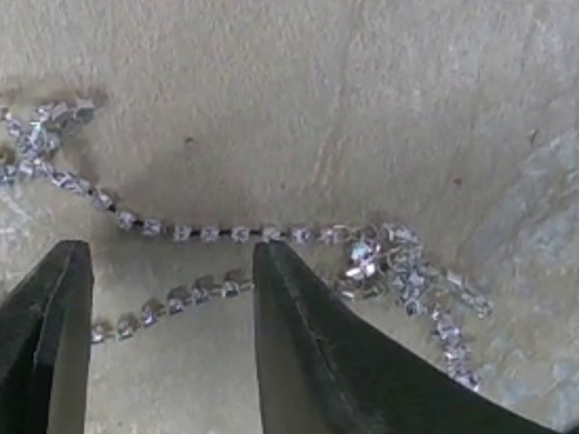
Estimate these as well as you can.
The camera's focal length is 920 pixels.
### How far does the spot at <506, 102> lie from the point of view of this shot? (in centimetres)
Looks like 15.5 cm.

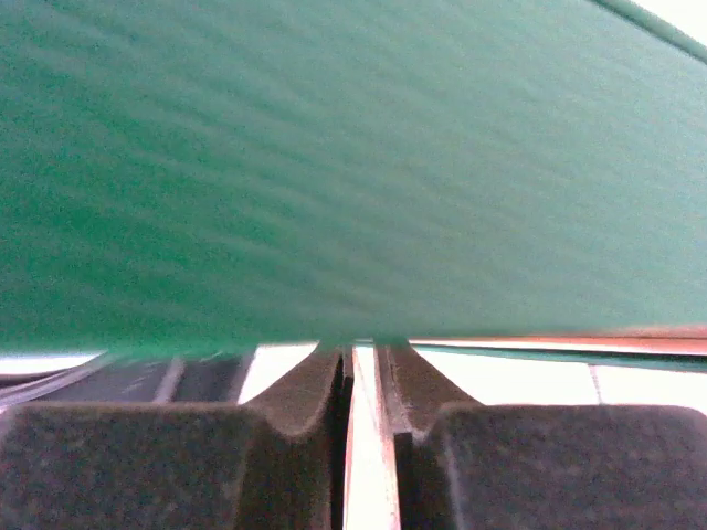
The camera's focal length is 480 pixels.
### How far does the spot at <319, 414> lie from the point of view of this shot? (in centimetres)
Looks like 7.3 cm.

